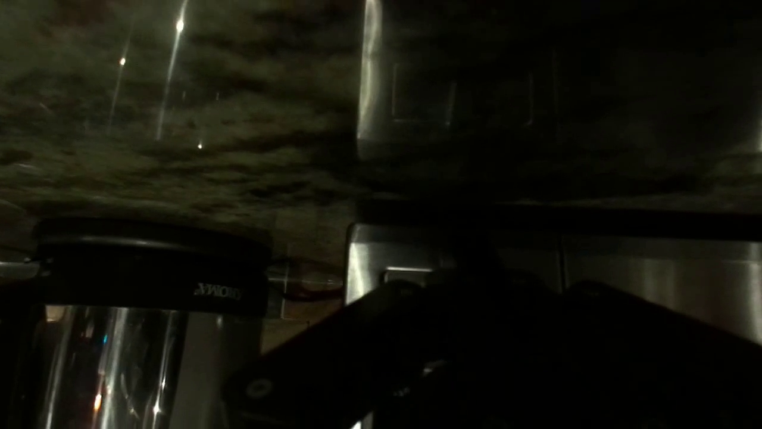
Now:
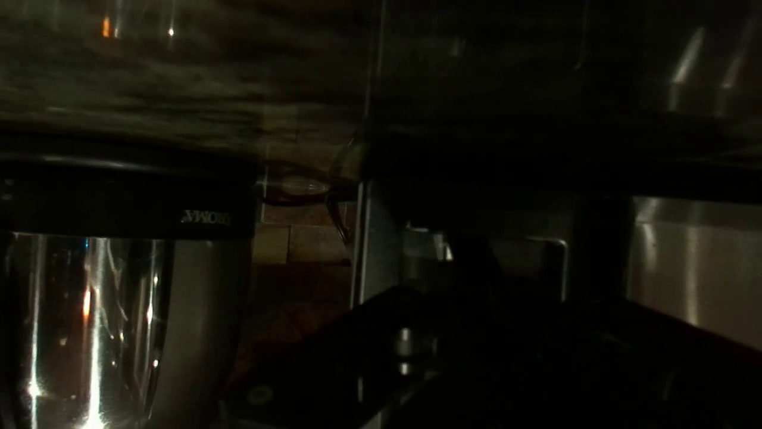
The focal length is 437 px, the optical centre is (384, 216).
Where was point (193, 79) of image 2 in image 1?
[188, 127]
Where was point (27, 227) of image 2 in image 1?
[59, 299]
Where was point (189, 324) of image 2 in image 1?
[196, 402]
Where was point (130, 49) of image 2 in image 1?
[139, 98]
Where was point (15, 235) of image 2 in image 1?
[47, 307]
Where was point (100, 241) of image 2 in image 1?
[120, 310]
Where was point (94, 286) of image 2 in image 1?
[110, 359]
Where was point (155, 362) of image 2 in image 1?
out of view
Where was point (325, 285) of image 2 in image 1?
hidden
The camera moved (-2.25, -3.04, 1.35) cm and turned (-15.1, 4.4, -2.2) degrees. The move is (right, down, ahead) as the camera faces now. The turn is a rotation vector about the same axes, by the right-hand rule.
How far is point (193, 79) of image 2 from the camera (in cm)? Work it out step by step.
Same point in image 1: (188, 127)
Lens distortion: small
Without the rotation = (188, 127) rotated by (15.1, -4.4, 2.2) degrees = (130, -19)
Shift in y = -19 − 79 = -98 px
Pixels from centre = -19 − 216 = -235 px
Depth = (focal length × move down − pixels from centre × move ahead) / shift = (437 × (-3.04) − (-235) × 1.35) / (-98) = (-1328.48 − (-317.25)) / (-98) = -1011.23 / (-98) = 10.3 cm
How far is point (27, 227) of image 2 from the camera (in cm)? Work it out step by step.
Same point in image 1: (59, 299)
Lens distortion: small
Without the rotation = (59, 299) rotated by (15.1, -4.4, 2.2) degrees = (7, 170)
Shift in y = 170 − 227 = -57 px
Pixels from centre = 170 − 216 = -46 px
Depth = (focal length × move down − pixels from centre × move ahead) / shift = (437 × (-3.04) − (-46) × 1.35) / (-57) = (-1328.48 − (-62.1)) / (-57) = -1266.38 / (-57) = 22.2 cm
